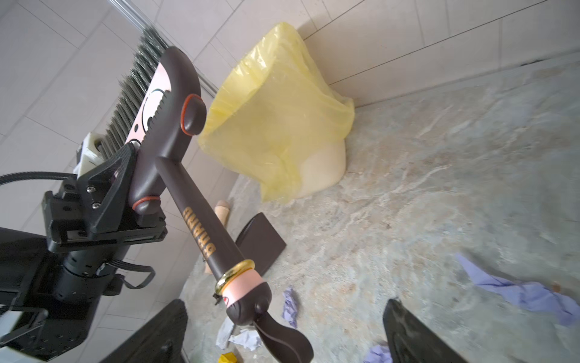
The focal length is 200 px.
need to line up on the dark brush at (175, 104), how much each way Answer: 9.5 cm to the left, 7.4 cm up.
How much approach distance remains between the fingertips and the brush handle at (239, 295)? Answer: 3.1 cm.
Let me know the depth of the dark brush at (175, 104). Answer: 19.1 cm.
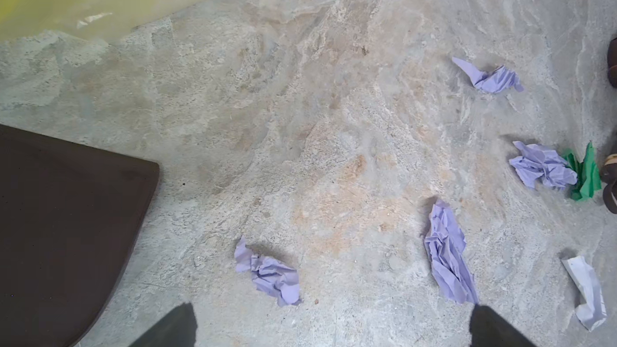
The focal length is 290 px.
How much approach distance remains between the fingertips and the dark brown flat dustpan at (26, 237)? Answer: 10.4 cm.
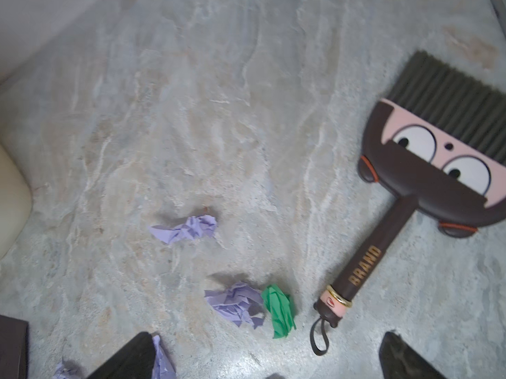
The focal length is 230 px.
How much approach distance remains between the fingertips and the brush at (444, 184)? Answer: 14.5 cm.
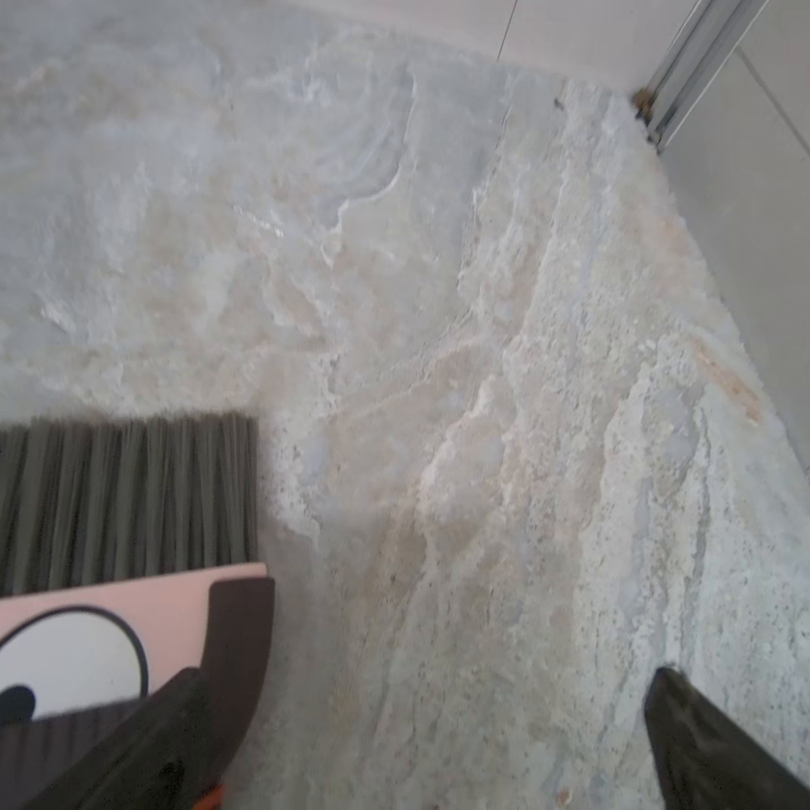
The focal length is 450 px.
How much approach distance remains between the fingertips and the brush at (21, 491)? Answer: 6.2 cm.
